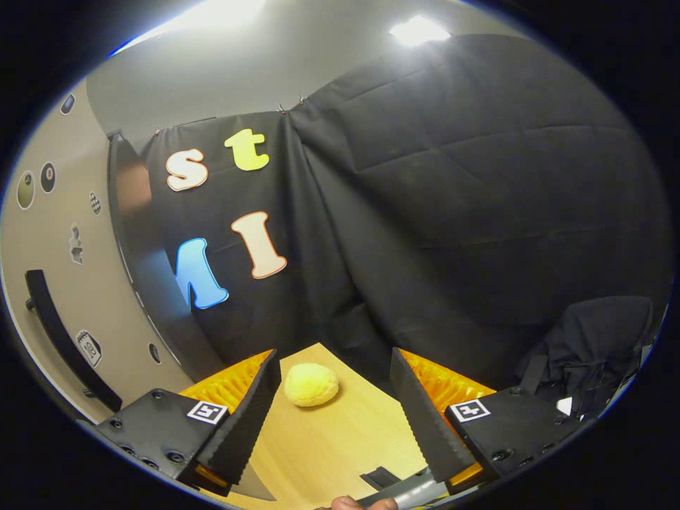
Query: How far are the yellow ball at 310,384 and point 316,199 from each other, in inches?
Result: 33.1
Query: How far does point 394,171 lie from the point of view of this shot, in inches?
Result: 28.9
Query: From the camera, how far is point 271,117, in inches?
Result: 41.3
Query: Work out how far point 271,117 is from point 212,236. Give it in inches.
Result: 33.8
